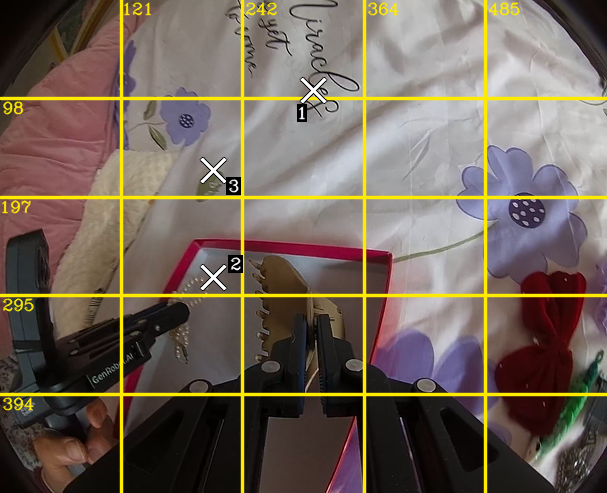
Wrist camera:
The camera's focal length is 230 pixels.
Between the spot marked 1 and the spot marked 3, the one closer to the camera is the spot marked 1.
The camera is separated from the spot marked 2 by 23.5 centimeters.
